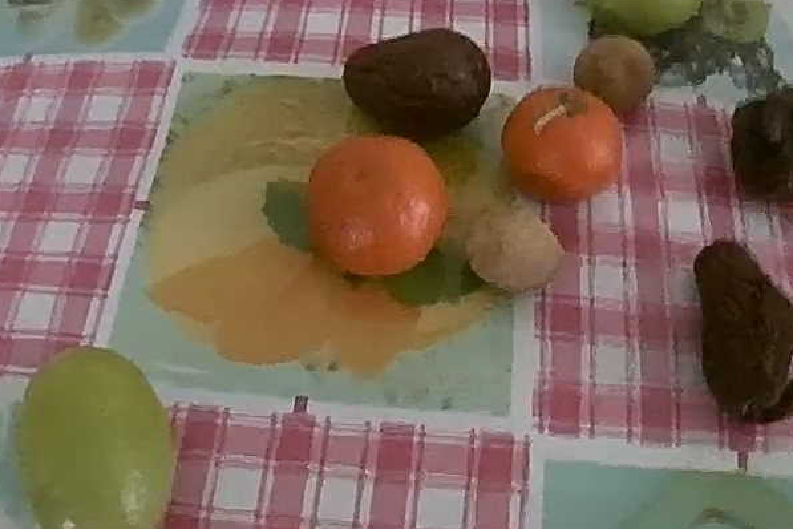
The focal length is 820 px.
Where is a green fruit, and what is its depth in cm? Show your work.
Pixel: (88, 440)
Opposite edges: (16, 463), (170, 435)
Span in the image = sqrt((170 - 16)**2 + (463 - 435)**2) = 157 px
Physical span ~ 3.8 cm
Depth = focal length * physical span / span in the image = 820 * 3.8 / 157 = 19.8 cm
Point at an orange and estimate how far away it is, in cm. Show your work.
Pixel: (376, 194)
Opposite edges: (306, 206), (448, 206)
Span in the image = 448 - 306 = 142 px
Physical span ~ 3.8 cm
Depth = focal length * physical span / span in the image = 820 * 3.8 / 142 = 21.9 cm
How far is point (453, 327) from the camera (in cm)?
22.5
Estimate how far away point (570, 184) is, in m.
0.22
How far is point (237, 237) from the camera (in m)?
0.24
